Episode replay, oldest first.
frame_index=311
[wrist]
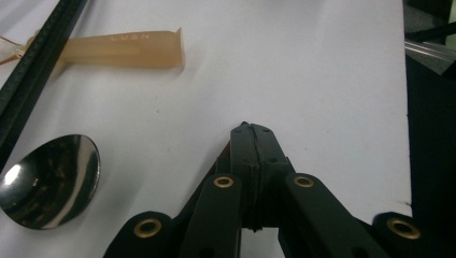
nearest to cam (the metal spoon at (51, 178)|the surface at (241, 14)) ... The metal spoon at (51, 178).
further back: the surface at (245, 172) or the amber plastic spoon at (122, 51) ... The amber plastic spoon at (122, 51).
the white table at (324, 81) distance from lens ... 0.135 metres.
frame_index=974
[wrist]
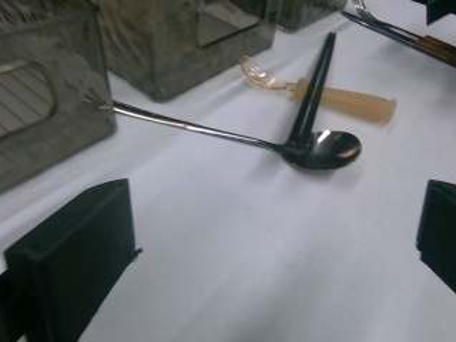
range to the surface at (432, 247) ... 0.079 metres.
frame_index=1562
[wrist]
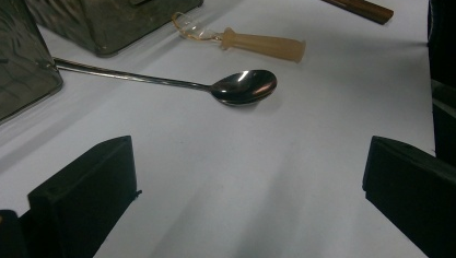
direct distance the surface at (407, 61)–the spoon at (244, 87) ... 0.218 metres.
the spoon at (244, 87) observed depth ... 0.174 metres.
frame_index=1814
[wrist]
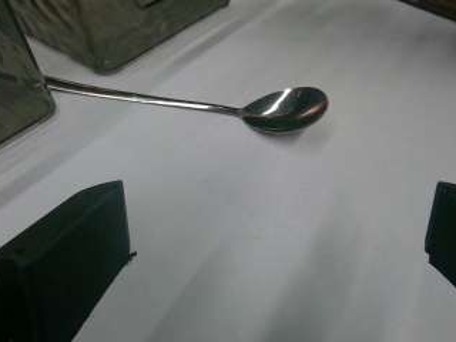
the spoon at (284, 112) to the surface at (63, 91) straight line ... 0.135 metres.
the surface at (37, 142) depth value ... 0.168 metres.
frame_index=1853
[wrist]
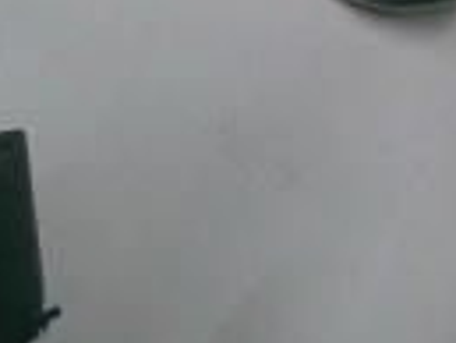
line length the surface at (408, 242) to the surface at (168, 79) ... 0.061 metres.
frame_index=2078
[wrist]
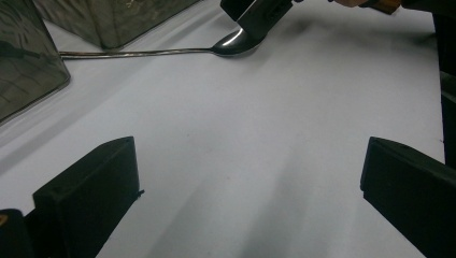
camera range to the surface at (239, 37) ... 0.202 metres.
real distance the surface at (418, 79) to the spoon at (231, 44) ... 0.187 metres.
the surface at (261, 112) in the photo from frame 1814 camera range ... 0.180 metres.
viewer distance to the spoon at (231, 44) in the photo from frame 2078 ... 0.203 metres.
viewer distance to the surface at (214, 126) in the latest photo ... 0.161 metres.
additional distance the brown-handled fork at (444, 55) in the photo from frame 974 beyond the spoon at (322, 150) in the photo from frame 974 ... 0.139 metres.
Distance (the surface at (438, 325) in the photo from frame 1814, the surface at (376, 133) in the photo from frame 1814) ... 0.112 metres.
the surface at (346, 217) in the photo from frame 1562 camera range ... 0.139 metres.
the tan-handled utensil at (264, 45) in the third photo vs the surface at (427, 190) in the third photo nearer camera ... The surface at (427, 190) in the third photo.
